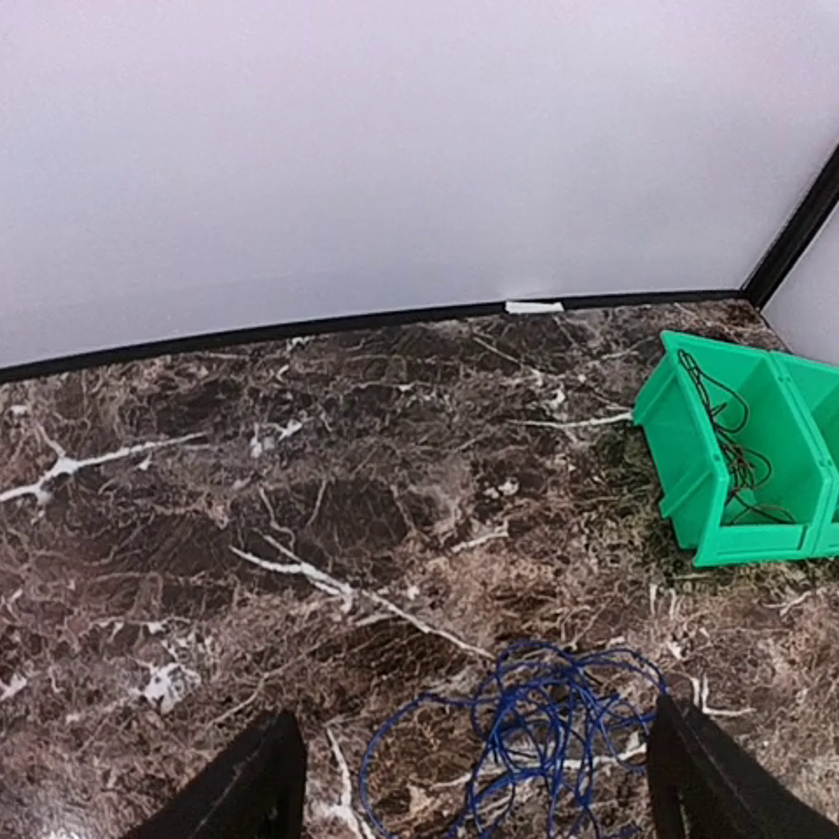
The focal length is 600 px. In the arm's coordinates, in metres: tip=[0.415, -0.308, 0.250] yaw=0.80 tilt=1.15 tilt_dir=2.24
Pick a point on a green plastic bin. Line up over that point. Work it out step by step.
Green plastic bin: at (729, 533)
Spot straight below the gripper: (351, 812)
Offset right in the picture ~ 0.242 m
Offset up in the picture ~ 0.176 m
Picture right, in the arm's axes = (cos(yaw), sin(yaw)) = (cos(0.80), sin(0.80)) = (0.697, 0.717)
Picture up, in the arm's axes = (-sin(yaw), cos(yaw)) = (-0.717, 0.697)
Move = offset right * picture right + offset up * picture up = 0.242 * (0.697, 0.717) + 0.176 * (-0.717, 0.697) = (0.042, 0.296) m
New position = tip + move = (0.415, -0.308) + (0.042, 0.296) = (0.457, -0.012) m
Distance to move = sqrt(0.042**2 + 0.296**2) = 0.299 m
Lined up before moving (within 0.02 m)? 0.299 >= 0.02, so no
